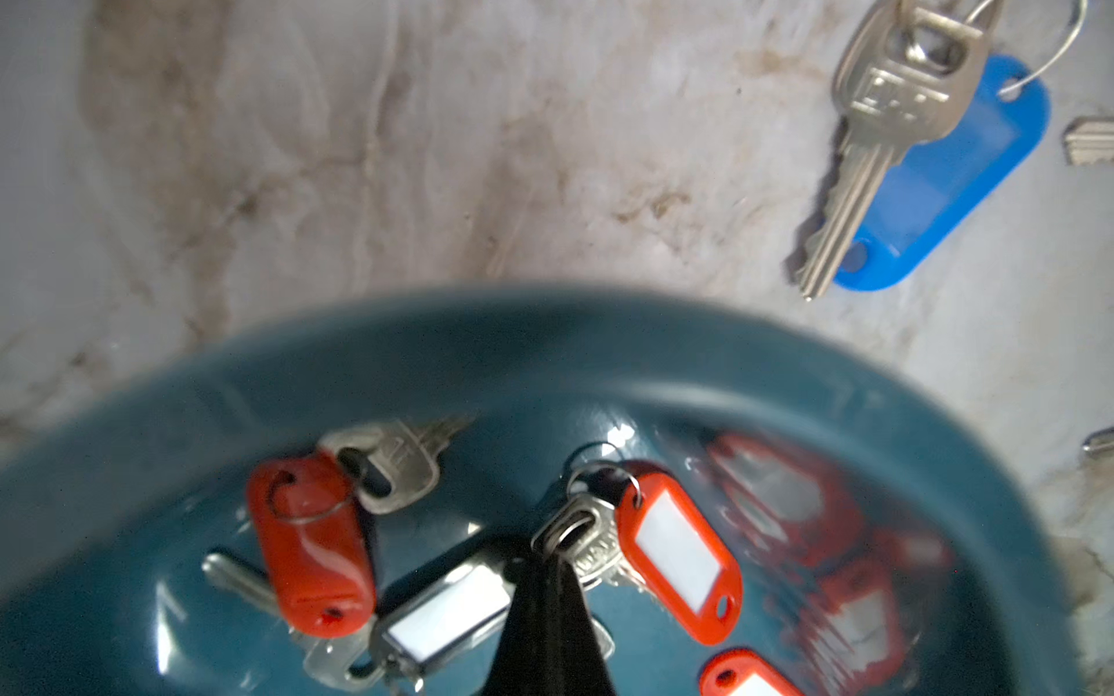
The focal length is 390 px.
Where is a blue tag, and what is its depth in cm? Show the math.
Pixel: (953, 170)
Edge pixels: (907, 153), (970, 210)
Apparent size = √((970 - 907)² + (210 - 153)²) = 85 px
True size ≈ 1.8 cm
Distance = focal length × true size / apparent size = 390 × 1.8 / 85 = 8.3 cm
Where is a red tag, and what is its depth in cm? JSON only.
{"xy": [299, 491], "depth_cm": 8.4}
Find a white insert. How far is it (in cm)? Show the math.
Pixel: (667, 537)
Edge pixels: (657, 569), (700, 538)
Apparent size = √((700 - 657)² + (569 - 538)²) = 53 px
True size ≈ 1.3 cm
Distance = focal length × true size / apparent size = 390 × 1.3 / 53 = 9.6 cm
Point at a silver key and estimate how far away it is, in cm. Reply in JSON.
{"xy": [903, 105], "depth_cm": 7.5}
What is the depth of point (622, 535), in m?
0.093
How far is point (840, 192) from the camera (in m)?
0.080
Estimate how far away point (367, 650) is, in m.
0.102
